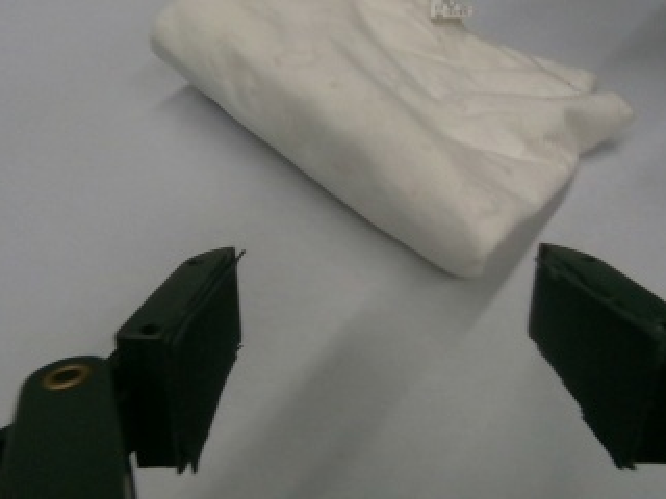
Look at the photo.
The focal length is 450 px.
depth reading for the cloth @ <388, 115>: 0.155 m
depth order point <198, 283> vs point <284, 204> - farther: point <284, 204>
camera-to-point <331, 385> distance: 0.139 m
